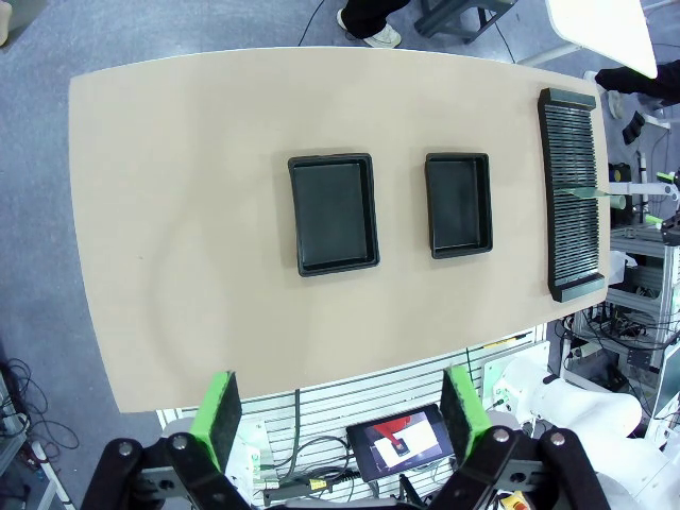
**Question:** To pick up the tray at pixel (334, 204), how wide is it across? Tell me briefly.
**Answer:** Measured across, the tray at pixel (334, 204) comes to 0.132 m.

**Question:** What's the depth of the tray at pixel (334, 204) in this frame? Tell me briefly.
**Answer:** The camera is separated from the tray at pixel (334, 204) by 0.636 m.

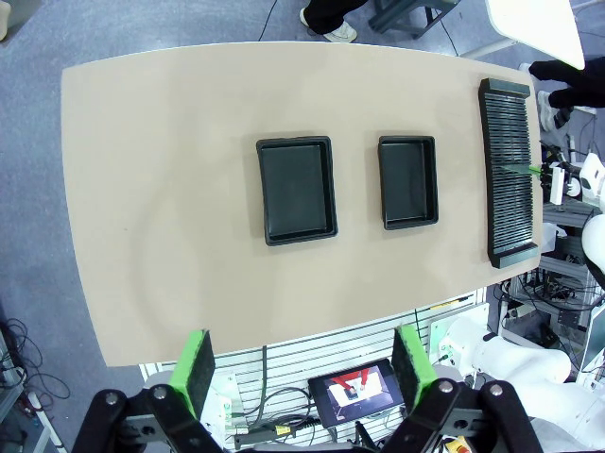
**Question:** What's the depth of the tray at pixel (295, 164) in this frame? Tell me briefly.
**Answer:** The camera is separated from the tray at pixel (295, 164) by 0.630 m.

